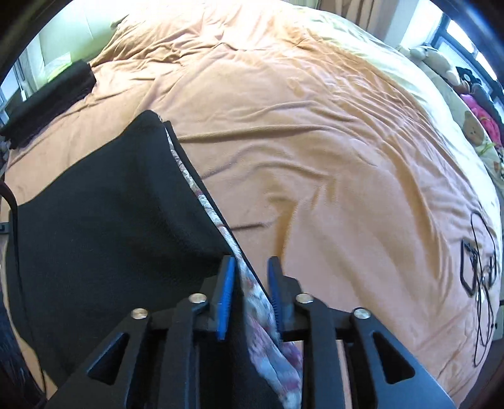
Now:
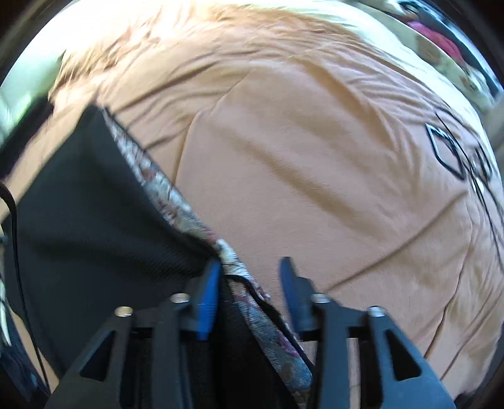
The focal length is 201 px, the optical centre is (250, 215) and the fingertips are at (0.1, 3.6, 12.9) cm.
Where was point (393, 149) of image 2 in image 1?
[437, 279]
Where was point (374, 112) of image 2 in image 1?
[437, 237]
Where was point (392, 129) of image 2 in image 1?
[442, 257]
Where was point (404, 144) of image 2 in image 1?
[445, 273]
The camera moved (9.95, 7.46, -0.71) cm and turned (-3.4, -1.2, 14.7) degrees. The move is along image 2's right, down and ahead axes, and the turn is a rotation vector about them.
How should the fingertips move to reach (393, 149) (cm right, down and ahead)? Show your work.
Same point in image 1: (437, 279)
Lens distortion: too large to triangulate
Depth by eye ≈ 15.4 cm
Right of the camera ≈ 14.4 cm
Down from the camera ≈ -6.6 cm
Offset = (right, down, depth) − fingertips = (14.4, -6.6, 15.4) − (0.1, 3.6, 12.9) = (14.3, -10.2, 2.5) cm
Would closing now pinch that exact spot? no
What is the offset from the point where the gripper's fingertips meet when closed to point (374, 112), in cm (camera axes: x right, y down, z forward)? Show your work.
Same point in image 1: (437, 237)
Lens distortion: too large to triangulate
Depth by eye ≈ 17.2 cm
Right of the camera ≈ 14.1 cm
Down from the camera ≈ -11.6 cm
Offset = (right, down, depth) − fingertips = (14.1, -11.6, 17.2) − (0.1, 3.6, 12.9) = (14.0, -15.2, 4.3) cm
Would closing now pinch that exact spot? no
